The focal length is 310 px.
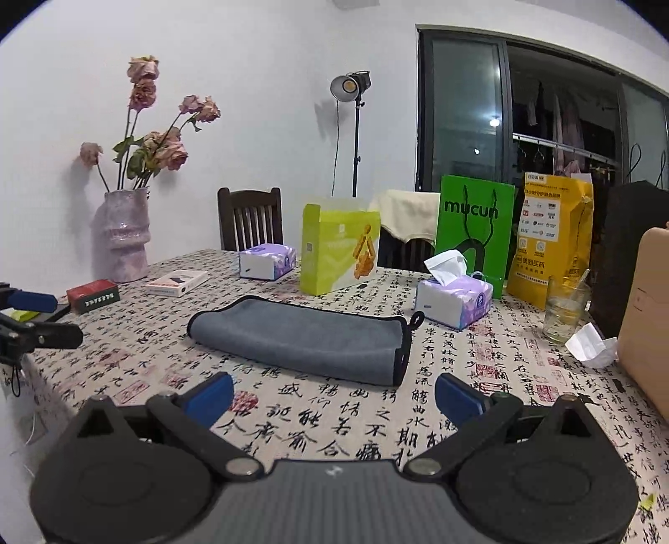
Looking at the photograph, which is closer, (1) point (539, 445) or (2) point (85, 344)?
(1) point (539, 445)

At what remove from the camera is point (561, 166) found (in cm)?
229.7

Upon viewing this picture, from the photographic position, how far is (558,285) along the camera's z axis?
43.0 centimetres

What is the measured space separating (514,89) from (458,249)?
3.162 meters

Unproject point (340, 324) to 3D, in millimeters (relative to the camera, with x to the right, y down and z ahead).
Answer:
(6, 35, 480)

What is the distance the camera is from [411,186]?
199.2 cm

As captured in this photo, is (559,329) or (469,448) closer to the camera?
(469,448)

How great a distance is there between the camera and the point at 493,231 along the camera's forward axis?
2.037 ft

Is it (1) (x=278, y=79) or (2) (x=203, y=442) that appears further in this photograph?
(1) (x=278, y=79)

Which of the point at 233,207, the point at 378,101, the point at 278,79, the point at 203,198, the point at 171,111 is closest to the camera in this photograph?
the point at 171,111

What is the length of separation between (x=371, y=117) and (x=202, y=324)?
201.0 cm

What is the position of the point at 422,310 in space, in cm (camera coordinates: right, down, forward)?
(15.5, 1.6, 54.3)

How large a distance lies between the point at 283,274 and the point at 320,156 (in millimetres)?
1441

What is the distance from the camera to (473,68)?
162.3 centimetres

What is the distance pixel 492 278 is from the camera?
659 millimetres

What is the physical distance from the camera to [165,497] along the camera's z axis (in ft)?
0.134

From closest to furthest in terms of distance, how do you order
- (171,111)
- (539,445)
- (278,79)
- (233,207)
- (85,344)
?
(539,445) → (85,344) → (171,111) → (233,207) → (278,79)

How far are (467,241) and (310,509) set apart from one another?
703mm

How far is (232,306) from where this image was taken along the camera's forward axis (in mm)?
504

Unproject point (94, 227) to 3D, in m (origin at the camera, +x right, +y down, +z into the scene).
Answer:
(-0.657, -0.203, 0.638)

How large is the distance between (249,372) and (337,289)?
35.6 centimetres

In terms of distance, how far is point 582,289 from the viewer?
40.1 centimetres

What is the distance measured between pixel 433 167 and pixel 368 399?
211.0 cm
